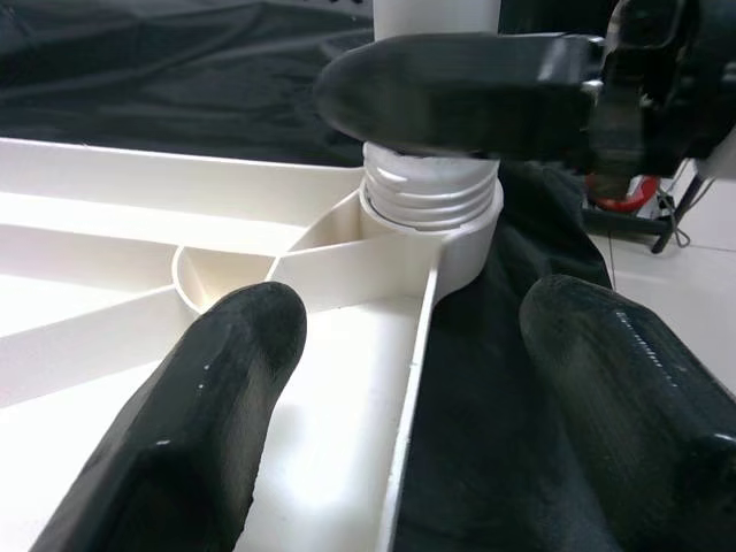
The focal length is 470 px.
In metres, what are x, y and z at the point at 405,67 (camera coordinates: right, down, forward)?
(0.008, -0.050, 0.112)

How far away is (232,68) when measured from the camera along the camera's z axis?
27.2 cm

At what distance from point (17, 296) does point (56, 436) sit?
0.069 metres

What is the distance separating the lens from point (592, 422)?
6.9cm

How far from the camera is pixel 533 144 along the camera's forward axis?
111 millimetres

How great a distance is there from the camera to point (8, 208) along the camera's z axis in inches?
8.12

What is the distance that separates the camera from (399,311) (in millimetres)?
161

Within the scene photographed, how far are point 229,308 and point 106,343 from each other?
0.287ft

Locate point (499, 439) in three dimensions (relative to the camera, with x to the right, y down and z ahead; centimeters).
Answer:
(3.4, 4.4, 12.4)

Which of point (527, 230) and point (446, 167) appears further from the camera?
point (527, 230)

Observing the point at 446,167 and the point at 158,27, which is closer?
the point at 446,167

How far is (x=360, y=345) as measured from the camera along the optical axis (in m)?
0.152

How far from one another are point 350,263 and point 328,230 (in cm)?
1.8

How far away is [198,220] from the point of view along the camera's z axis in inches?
7.83

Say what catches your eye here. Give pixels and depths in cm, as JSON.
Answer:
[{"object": "threaded corner socket", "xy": [432, 213], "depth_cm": 14.7}]

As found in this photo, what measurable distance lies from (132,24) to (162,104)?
95 millimetres

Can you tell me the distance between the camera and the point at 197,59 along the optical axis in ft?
0.916

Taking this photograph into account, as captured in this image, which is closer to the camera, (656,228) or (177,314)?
(177,314)
